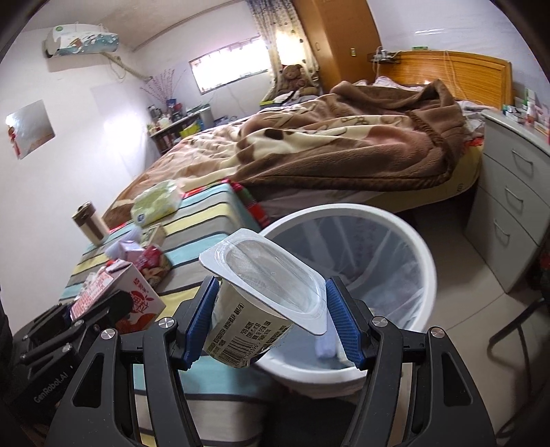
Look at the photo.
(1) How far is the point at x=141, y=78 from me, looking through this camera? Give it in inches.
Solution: 73.0 inches
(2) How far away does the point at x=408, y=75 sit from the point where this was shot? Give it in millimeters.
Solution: 1010 millimeters
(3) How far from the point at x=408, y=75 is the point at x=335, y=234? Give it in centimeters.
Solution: 164.0 centimeters
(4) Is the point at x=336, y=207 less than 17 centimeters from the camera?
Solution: no
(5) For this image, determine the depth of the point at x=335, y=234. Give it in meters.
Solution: 0.316 meters
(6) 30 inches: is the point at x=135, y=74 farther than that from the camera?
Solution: yes
